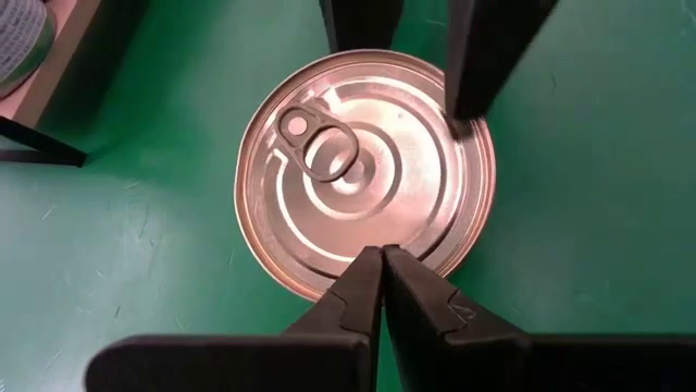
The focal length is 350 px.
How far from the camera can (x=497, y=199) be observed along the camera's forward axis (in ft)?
0.453

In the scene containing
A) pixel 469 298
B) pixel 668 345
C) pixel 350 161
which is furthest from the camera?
pixel 350 161

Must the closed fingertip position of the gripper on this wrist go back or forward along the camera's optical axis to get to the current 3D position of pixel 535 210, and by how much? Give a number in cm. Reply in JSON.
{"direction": "forward", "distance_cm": 2.3}

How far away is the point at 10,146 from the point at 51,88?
0.180ft

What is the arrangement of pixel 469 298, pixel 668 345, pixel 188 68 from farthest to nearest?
pixel 188 68 > pixel 469 298 > pixel 668 345

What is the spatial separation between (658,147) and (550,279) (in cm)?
6.3

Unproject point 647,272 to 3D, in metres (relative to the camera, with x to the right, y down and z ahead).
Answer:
(0.098, 0.024, 0.115)

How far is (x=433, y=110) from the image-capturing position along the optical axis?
0.370ft

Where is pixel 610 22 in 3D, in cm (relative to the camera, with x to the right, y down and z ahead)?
(11.1, -7.6, 15.0)

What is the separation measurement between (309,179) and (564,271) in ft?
0.310

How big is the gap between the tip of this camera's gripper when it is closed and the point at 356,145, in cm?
3.7

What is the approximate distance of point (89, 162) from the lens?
0.226 meters

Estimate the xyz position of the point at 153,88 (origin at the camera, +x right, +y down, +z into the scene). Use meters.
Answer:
(-0.131, -0.073, 0.232)

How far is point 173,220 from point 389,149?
13.3cm

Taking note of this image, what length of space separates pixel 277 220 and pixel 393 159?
0.139 feet

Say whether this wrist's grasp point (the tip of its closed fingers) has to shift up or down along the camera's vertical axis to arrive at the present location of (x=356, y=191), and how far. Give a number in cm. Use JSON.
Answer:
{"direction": "up", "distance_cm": 2.2}

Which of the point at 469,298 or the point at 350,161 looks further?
the point at 350,161

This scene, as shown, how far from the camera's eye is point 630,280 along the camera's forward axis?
11.6 cm

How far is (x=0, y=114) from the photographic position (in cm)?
20.5

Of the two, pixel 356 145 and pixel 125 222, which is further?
pixel 125 222

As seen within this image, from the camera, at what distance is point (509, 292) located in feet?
0.412

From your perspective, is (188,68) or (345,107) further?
(188,68)

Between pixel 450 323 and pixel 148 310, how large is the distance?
16.5 cm

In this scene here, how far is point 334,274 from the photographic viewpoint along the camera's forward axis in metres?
0.107

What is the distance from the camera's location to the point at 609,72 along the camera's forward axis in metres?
0.142

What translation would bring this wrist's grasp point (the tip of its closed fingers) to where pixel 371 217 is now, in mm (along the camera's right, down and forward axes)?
(-4, -13, 1)

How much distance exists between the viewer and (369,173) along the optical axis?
0.113 m
